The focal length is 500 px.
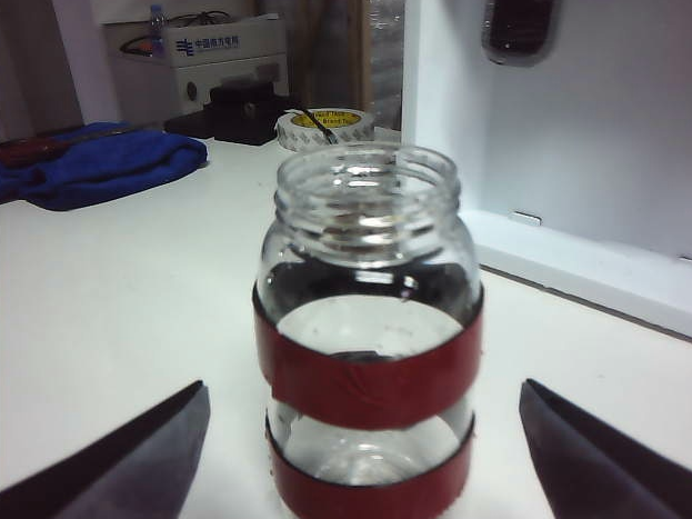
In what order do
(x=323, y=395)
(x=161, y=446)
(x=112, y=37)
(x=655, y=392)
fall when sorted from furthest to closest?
(x=112, y=37), (x=655, y=392), (x=323, y=395), (x=161, y=446)

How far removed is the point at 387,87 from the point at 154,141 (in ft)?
6.292

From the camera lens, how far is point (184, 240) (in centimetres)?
38.3

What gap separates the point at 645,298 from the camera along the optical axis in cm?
26.8

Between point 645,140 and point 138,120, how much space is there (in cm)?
196.5

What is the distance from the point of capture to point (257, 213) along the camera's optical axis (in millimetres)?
423

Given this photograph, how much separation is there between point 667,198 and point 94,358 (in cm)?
32.3

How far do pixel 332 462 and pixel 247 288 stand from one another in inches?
7.89

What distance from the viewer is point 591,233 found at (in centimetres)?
32.1

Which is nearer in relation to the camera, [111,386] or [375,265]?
[375,265]

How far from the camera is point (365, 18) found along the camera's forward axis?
2009 mm

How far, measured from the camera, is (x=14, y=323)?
294mm

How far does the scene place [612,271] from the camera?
292mm

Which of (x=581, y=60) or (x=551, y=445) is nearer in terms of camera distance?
(x=551, y=445)

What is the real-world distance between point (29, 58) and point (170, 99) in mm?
2348

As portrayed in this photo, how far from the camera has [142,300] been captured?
31.1 centimetres

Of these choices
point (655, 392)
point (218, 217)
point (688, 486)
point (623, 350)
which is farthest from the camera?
point (218, 217)

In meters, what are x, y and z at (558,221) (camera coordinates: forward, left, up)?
(0.333, -0.140, 0.025)

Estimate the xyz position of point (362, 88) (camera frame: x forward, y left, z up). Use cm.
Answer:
(213.6, -7.1, 72.2)

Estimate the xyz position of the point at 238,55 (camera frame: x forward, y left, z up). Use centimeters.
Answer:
(180.8, 38.2, 72.6)

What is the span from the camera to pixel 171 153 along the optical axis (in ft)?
1.657

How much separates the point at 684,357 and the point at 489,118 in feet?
0.593
